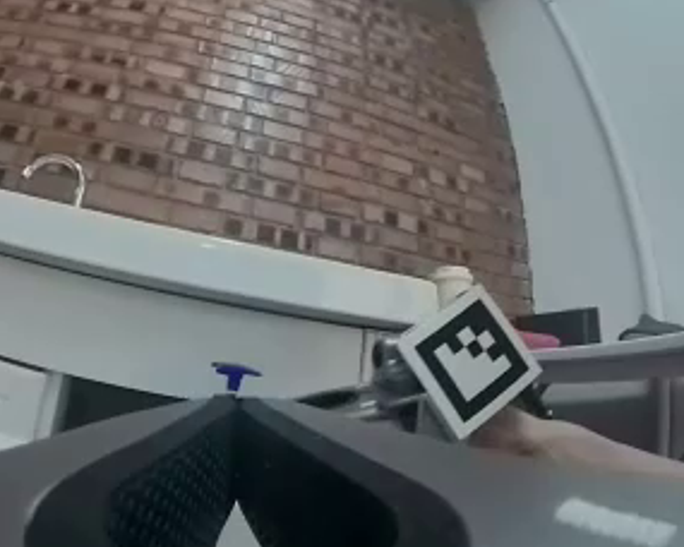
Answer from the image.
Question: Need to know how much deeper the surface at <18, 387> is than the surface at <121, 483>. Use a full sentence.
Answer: In this image, the surface at <18, 387> is behind the surface at <121, 483> by roughly 15.0 centimetres.

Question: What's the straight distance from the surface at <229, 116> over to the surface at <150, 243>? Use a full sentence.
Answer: The real-world distance between the surface at <229, 116> and the surface at <150, 243> is approximately 64.6 centimetres.

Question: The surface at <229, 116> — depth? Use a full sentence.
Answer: In camera coordinates, the surface at <229, 116> has a depth of 77.2 centimetres.

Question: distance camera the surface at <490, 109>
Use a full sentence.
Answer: The distance from the camera to the surface at <490, 109> is 125.4 centimetres.

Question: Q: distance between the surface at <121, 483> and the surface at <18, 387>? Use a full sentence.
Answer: A string stretched from the surface at <121, 483> to the surface at <18, 387> would measure 26.1 centimetres.

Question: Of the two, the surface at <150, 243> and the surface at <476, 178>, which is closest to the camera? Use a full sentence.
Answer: Checking the surface at <150, 243> against the surface at <476, 178>, the one with less depth is the surface at <150, 243>.

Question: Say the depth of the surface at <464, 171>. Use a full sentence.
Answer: In camera coordinates, the surface at <464, 171> has a depth of 109.8 centimetres.

